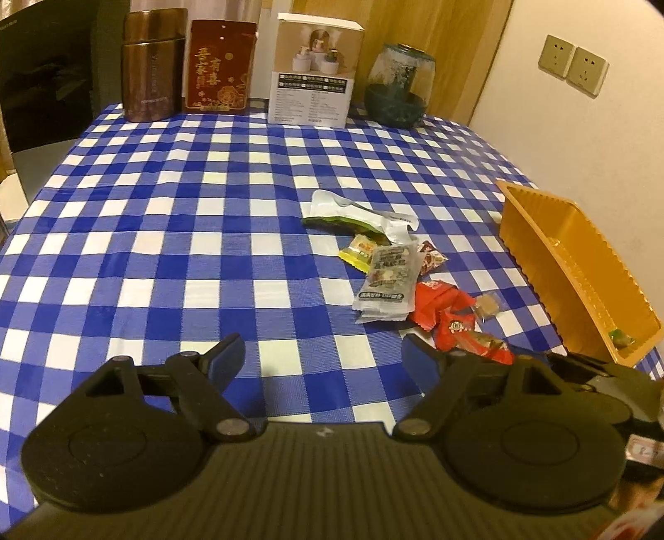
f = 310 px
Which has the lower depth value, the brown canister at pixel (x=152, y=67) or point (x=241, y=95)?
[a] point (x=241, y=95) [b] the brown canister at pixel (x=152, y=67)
b
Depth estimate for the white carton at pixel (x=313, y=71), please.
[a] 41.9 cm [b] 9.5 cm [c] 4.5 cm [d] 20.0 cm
a
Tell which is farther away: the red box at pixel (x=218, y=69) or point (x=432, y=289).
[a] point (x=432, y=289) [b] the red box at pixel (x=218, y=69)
b
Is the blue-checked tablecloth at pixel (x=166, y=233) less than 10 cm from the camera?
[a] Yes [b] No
b
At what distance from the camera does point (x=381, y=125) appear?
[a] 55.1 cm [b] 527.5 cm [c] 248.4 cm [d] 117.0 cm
a
